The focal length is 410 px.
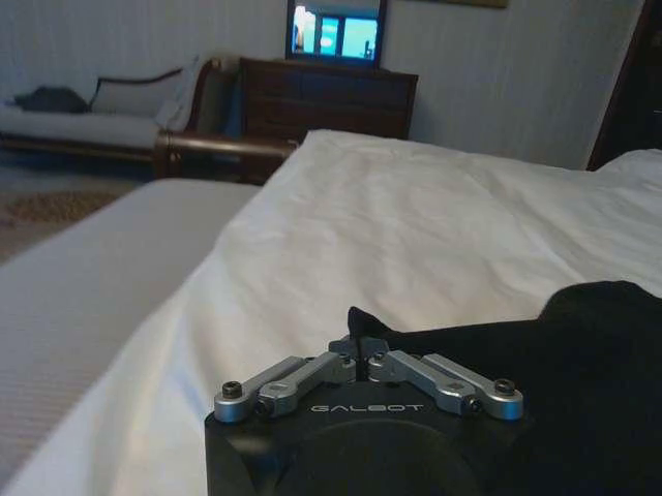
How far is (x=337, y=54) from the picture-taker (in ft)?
9.723

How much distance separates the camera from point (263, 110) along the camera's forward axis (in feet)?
8.839

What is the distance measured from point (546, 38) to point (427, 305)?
10.959 ft

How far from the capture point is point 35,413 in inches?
17.20

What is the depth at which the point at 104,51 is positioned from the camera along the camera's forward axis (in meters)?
2.992

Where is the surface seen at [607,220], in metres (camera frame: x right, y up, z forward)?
(0.467, 0.057, 0.689)

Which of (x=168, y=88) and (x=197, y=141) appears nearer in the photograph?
(x=197, y=141)

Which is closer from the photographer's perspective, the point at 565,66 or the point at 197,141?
the point at 197,141

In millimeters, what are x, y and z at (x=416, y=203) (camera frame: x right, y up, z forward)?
(137, 84, 673)

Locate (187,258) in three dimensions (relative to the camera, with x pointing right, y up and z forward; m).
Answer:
(-0.287, -0.010, 0.805)

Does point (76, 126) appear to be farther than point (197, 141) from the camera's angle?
Yes

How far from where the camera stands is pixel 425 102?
3.101 meters

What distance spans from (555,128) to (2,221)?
364.8 centimetres

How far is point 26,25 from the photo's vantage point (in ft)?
9.659

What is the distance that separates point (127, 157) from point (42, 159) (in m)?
0.941

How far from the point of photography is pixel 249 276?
0.385 meters

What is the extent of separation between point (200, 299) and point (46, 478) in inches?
6.99

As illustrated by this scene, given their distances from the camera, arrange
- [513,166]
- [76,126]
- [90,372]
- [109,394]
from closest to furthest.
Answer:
[109,394] → [90,372] → [513,166] → [76,126]

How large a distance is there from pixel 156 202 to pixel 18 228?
1359 millimetres

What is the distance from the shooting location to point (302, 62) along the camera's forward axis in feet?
8.621

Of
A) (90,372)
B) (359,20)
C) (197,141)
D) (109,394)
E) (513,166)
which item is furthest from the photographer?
(359,20)

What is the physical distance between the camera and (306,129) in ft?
8.985

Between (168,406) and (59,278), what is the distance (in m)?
0.600
